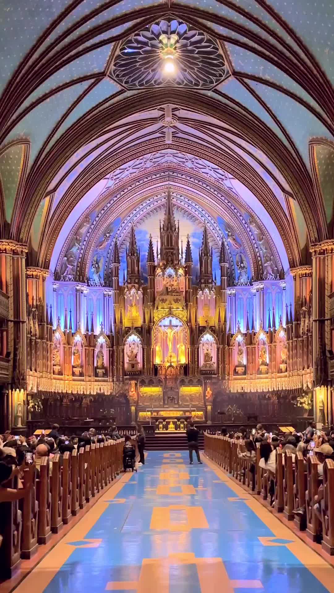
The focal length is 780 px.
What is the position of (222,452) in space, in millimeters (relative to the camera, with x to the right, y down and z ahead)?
(2085, 5848, 29141)

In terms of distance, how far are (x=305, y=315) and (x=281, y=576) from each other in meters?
32.7

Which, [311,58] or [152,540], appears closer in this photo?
[152,540]

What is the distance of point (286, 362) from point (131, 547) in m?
34.6

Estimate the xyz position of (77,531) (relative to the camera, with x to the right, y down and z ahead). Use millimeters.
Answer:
(-1593, 4171, 13758)

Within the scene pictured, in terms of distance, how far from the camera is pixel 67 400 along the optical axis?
4625 cm

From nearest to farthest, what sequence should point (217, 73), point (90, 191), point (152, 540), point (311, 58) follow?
point (152, 540) < point (311, 58) < point (217, 73) < point (90, 191)

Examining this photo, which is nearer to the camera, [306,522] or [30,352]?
[306,522]

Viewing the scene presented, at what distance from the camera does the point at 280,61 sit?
29.7 meters

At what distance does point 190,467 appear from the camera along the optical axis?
28.7 meters

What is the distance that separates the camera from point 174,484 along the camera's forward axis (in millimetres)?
21719

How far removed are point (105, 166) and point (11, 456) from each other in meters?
35.0

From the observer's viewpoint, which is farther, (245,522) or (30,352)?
(30,352)

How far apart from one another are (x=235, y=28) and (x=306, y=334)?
17.8m

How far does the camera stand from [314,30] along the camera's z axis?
2714cm

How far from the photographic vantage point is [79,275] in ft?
160

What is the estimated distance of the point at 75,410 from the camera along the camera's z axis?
47.0 meters

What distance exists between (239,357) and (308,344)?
343 inches

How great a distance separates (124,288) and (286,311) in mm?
10943

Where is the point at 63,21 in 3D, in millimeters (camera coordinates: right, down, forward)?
(-3734, -9922, 27922)

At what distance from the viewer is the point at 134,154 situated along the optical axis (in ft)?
149

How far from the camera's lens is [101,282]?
5122cm

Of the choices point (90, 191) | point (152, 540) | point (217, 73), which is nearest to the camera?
point (152, 540)
